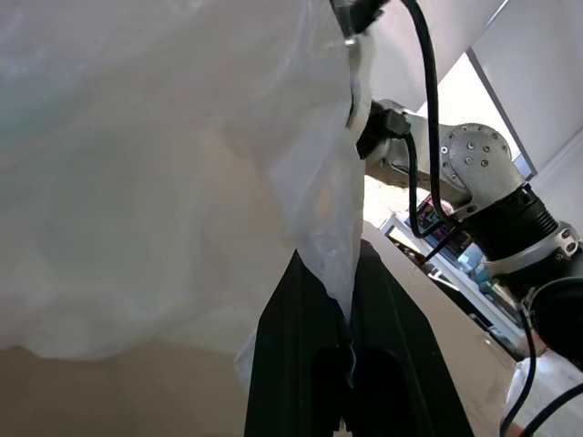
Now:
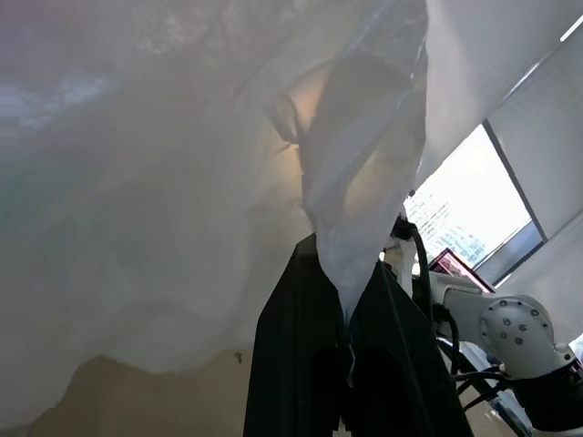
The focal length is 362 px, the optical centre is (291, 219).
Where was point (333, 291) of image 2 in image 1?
on the gripper
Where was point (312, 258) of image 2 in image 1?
on the gripper
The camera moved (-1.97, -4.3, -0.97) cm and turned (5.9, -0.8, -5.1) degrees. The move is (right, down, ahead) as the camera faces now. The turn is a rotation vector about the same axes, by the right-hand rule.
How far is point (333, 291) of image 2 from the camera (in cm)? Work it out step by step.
Match in image 1: it moves with the camera, so can't triangulate
Estimated depth ≈ 6.7 cm
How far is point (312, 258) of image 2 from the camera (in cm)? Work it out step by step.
Match in image 1: it moves with the camera, so can't triangulate
Estimated depth ≈ 7.2 cm
